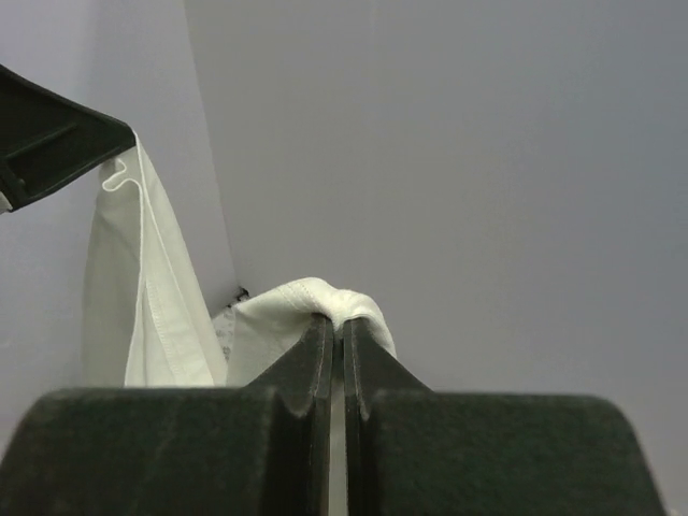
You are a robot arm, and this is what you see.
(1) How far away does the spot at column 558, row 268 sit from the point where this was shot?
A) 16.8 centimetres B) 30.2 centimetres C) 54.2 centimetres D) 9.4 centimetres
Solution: C)
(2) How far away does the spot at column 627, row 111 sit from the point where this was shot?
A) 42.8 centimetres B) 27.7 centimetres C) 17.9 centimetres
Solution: A)
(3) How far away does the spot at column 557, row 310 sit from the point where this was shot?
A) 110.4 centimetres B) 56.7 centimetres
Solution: B)
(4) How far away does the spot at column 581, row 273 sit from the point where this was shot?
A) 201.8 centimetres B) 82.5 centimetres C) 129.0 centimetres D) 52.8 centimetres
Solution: D)
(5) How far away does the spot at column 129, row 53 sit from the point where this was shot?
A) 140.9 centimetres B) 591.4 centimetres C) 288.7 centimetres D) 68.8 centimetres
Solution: D)
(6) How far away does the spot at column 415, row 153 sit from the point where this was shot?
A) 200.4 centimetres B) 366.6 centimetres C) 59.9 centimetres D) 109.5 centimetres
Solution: C)
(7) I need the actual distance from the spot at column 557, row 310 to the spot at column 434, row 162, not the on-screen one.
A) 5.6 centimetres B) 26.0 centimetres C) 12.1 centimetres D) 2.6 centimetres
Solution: B)
